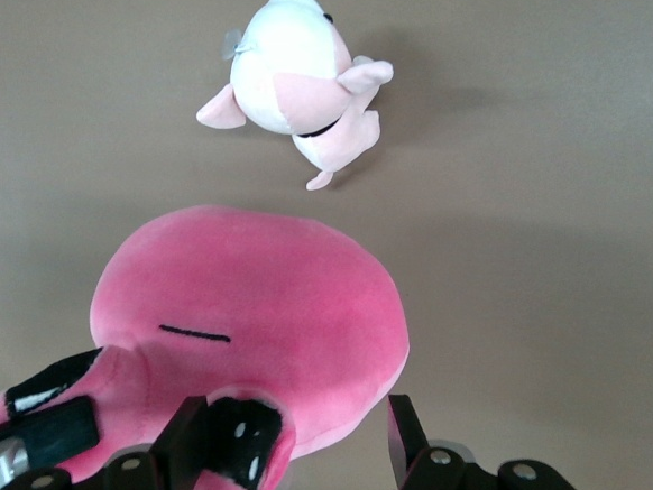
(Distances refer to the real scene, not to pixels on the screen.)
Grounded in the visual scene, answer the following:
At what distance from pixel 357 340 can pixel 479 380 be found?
369mm

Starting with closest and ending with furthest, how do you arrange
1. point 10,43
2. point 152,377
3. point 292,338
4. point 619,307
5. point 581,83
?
1. point 152,377
2. point 292,338
3. point 581,83
4. point 619,307
5. point 10,43

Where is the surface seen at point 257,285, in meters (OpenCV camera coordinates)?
(-0.036, 0.021, 0.224)

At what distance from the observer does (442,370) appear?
541 mm

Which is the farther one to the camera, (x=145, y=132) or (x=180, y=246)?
(x=145, y=132)

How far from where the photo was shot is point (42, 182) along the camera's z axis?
2.209ft

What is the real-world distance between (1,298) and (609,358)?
95.4 cm

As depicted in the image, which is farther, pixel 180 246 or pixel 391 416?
pixel 180 246

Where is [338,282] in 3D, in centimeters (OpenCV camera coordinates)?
(0.6, 2.0, 22.8)

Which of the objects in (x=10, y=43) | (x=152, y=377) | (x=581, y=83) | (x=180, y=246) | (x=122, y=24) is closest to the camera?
(x=152, y=377)

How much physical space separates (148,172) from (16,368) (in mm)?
531

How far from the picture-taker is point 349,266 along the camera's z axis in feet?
0.762

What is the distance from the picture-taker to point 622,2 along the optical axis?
392mm

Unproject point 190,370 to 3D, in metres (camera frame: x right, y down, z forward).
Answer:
(-0.060, 0.055, 0.189)

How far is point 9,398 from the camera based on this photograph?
6.00 inches

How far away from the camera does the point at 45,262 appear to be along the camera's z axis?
2.355 ft

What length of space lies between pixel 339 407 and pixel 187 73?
48.5cm

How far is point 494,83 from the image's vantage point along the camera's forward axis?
17.36 inches

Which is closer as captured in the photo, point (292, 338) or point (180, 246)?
point (292, 338)

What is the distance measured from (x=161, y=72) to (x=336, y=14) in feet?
0.789

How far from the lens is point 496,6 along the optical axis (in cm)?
42.3

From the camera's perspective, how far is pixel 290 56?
33.6cm

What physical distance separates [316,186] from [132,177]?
0.951ft
